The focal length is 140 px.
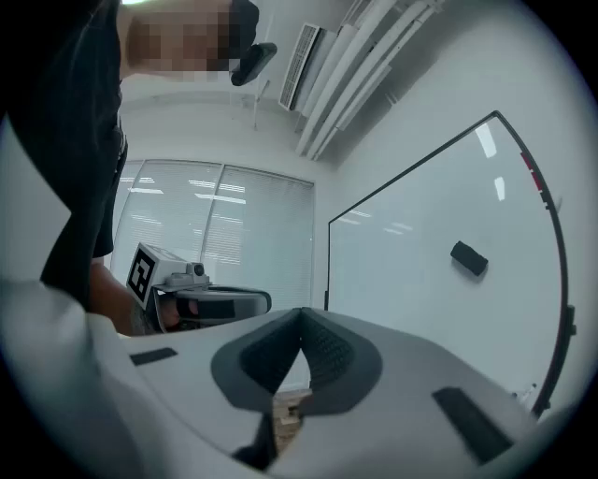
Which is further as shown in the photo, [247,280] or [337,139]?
[337,139]

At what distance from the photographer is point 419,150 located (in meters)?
0.695

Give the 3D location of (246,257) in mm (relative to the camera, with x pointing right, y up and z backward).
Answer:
(-539, -193, -1348)

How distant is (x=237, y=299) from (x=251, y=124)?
235.6 cm

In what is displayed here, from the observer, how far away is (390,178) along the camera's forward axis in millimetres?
962

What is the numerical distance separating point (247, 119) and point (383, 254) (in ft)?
7.920

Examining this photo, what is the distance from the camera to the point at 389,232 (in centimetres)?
61.8

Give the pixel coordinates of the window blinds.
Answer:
[216,234]

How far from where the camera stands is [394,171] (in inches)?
36.04

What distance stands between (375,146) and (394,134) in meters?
0.245

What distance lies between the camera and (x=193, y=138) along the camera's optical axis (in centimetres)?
136.3

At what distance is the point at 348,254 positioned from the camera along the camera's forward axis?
0.926 metres

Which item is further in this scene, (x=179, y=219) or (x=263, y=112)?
(x=263, y=112)

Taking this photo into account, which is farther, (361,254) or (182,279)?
(361,254)

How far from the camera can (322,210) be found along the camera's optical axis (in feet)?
5.610

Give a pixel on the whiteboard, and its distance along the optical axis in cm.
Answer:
(421,290), 41.6 cm

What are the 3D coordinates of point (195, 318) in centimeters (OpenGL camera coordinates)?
(-12.1, -9.3, -12.8)

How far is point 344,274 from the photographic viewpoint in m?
0.934

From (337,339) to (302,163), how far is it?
1.995 meters
